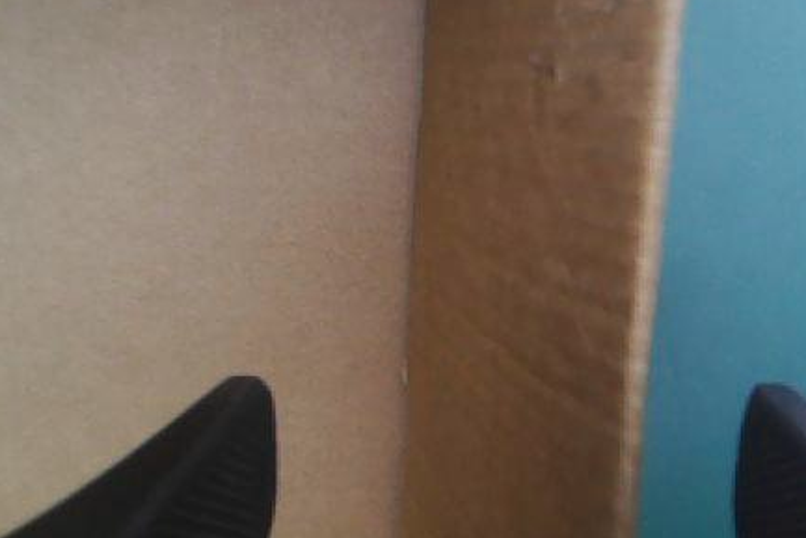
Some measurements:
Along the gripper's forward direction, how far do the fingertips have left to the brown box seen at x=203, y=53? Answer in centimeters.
Looking down the gripper's axis, the fingertips are behind the brown box seen at x=203, y=53 by 10.2 cm.
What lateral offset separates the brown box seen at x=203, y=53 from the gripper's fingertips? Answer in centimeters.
The side-to-side move that centers the gripper on the brown box seen at x=203, y=53 is 6.7 cm left.
